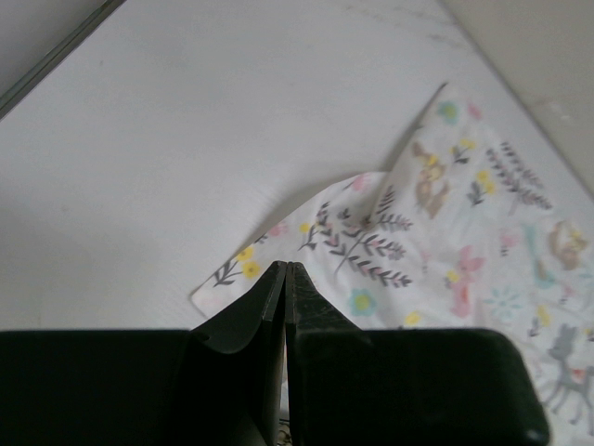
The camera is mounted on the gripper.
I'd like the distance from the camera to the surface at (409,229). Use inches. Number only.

13.4

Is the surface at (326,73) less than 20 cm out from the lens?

no

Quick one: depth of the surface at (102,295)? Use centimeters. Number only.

25.2

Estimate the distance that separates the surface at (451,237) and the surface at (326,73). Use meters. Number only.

0.196

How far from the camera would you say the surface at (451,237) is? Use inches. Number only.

14.1

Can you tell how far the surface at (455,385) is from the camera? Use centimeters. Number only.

3.0

